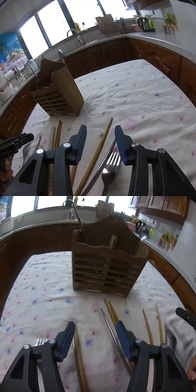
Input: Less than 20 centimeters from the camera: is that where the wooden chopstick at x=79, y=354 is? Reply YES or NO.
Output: YES
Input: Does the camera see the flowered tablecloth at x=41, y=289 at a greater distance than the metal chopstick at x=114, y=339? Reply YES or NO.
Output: YES
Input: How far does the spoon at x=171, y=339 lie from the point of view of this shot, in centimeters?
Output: Close to 16.4 centimeters.
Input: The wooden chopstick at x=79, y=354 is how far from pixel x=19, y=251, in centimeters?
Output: It comes to 142.7 centimeters.
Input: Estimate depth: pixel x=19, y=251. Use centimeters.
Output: The depth is 87.4 centimeters.
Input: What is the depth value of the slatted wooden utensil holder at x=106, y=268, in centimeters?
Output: Depth: 18.5 centimeters.
